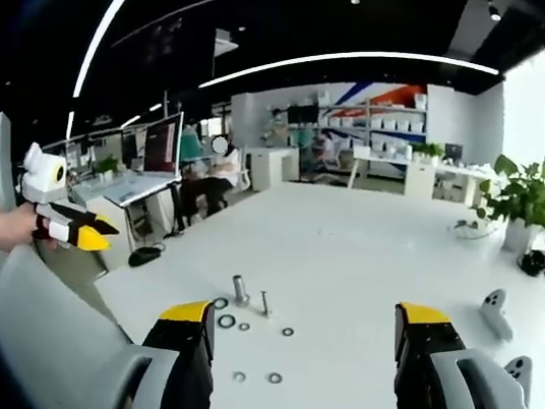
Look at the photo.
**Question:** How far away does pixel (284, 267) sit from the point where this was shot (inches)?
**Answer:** About 20.1 in.

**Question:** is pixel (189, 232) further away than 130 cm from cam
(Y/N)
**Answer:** N.

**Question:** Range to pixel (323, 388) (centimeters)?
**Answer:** About 20.8 cm.

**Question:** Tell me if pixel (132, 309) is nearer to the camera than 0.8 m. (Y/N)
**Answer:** Y.

